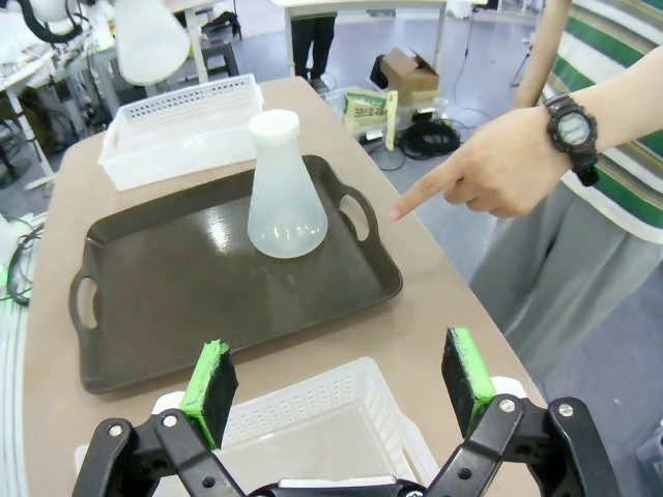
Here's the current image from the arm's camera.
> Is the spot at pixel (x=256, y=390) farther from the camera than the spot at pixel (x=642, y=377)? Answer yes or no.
no
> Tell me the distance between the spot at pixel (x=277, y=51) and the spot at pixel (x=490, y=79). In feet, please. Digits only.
6.6
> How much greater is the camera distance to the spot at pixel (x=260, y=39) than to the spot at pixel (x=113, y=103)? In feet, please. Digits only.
5.2
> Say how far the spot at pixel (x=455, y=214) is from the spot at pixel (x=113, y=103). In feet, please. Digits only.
6.9
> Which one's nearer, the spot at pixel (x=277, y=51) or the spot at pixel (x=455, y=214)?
spot at pixel (x=455, y=214)
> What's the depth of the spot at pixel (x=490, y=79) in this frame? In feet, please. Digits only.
9.3
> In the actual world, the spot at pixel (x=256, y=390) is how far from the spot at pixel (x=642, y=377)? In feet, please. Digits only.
5.2
